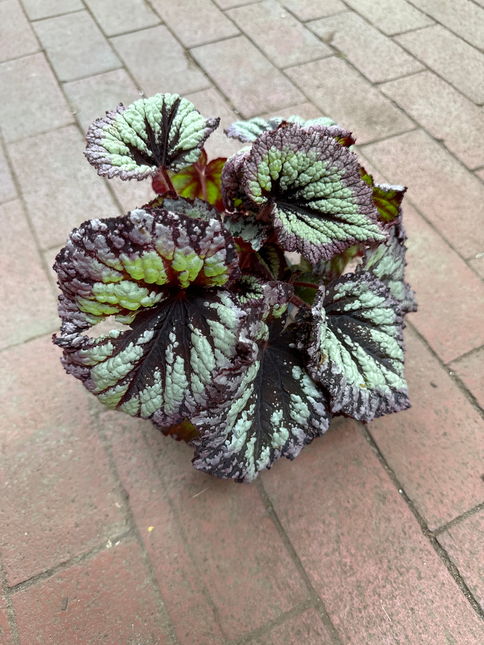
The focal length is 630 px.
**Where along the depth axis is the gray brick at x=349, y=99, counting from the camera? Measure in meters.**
It's about 0.835 meters away.

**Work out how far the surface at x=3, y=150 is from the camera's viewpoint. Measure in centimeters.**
Close to 77.3 centimeters.

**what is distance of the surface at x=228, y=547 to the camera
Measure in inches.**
Its depth is about 19.6 inches.

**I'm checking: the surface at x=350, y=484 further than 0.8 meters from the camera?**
no

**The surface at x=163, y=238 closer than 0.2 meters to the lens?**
no

